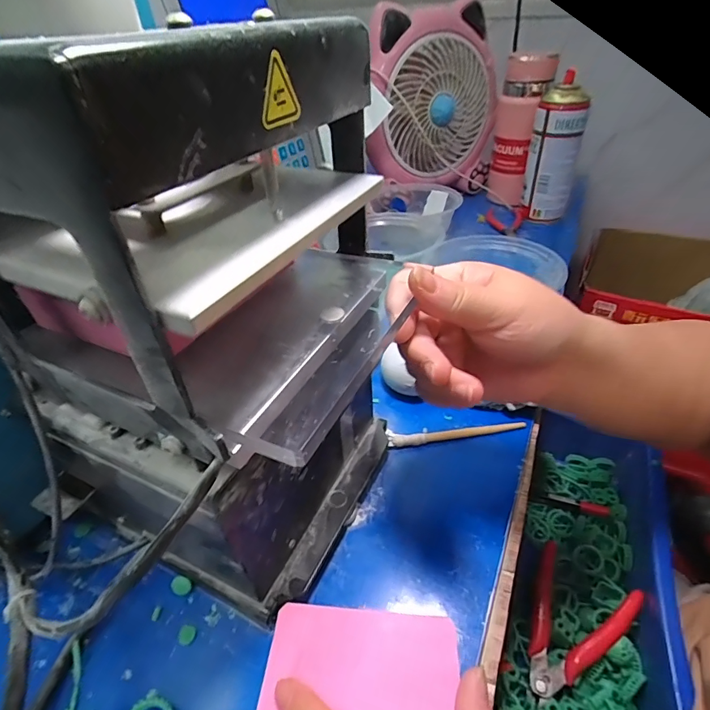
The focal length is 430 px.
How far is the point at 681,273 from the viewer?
31.43 inches

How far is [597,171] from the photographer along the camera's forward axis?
84.9 cm

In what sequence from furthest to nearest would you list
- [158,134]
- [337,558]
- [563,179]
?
[563,179] → [337,558] → [158,134]

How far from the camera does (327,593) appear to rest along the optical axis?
252 millimetres

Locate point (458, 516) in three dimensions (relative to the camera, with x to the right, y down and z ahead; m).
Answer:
(0.070, 0.109, 0.287)

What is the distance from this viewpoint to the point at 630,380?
247 millimetres

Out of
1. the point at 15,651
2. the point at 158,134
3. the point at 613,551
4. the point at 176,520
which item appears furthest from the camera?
the point at 613,551

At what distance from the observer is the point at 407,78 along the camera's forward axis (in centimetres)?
60.3

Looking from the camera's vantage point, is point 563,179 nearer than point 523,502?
No

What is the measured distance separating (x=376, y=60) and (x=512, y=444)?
0.55 metres

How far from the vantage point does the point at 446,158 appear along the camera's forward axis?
2.282 feet

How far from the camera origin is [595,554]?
0.38m

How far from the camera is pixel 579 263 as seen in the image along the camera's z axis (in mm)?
813

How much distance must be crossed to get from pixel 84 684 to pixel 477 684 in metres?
0.20

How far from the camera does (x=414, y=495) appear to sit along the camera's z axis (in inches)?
11.86

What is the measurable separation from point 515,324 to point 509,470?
0.15 metres

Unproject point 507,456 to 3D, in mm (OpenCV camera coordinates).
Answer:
(114, 76, 320)

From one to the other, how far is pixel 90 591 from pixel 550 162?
660mm

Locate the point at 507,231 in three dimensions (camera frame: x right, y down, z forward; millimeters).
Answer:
(215, -175, 605)

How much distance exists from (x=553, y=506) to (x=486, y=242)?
0.28m

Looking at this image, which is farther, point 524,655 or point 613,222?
point 613,222

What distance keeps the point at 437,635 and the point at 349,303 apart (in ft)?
0.56

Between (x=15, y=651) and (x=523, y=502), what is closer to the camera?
(x=15, y=651)
